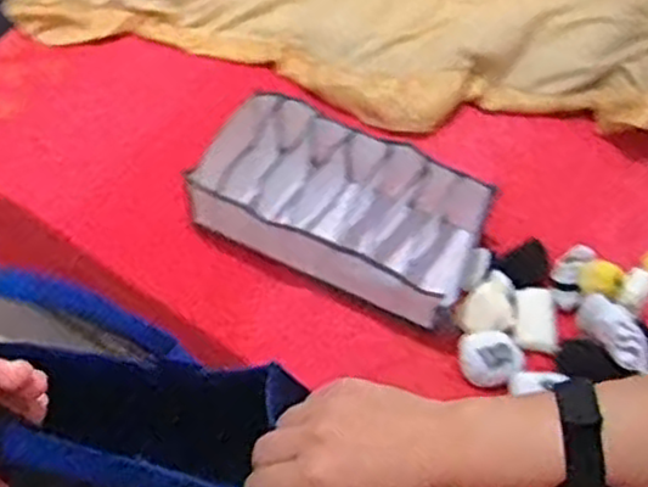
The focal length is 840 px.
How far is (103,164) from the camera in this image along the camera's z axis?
1185mm

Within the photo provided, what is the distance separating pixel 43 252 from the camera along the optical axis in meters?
1.19

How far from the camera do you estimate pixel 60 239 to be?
110.5cm

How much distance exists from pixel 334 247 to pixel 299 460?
0.53 m

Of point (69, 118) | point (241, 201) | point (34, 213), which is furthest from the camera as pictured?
point (69, 118)

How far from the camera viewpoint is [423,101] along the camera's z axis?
122.8cm

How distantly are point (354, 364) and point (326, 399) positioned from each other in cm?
57.4

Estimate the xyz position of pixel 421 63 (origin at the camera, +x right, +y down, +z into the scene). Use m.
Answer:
(0.148, -0.272, 1.269)

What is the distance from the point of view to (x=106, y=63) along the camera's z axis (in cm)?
128.6

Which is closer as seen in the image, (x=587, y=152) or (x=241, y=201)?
(x=241, y=201)

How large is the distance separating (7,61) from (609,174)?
0.90 meters

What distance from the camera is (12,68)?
127.2 centimetres

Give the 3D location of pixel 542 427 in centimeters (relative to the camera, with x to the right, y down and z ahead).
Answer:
(12.3, 10.4, 47.2)

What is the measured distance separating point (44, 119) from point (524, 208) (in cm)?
69.5

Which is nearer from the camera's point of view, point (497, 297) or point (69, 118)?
point (497, 297)

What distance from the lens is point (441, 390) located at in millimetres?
1058

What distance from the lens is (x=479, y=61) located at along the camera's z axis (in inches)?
48.84

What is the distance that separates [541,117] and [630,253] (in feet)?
0.78

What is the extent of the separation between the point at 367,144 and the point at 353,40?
0.35m

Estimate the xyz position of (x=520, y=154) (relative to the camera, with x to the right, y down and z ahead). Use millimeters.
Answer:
(286, -130, 1212)

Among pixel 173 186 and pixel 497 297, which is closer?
pixel 497 297

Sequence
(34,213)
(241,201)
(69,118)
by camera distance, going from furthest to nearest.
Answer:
(69,118)
(34,213)
(241,201)

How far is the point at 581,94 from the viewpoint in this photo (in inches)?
49.00
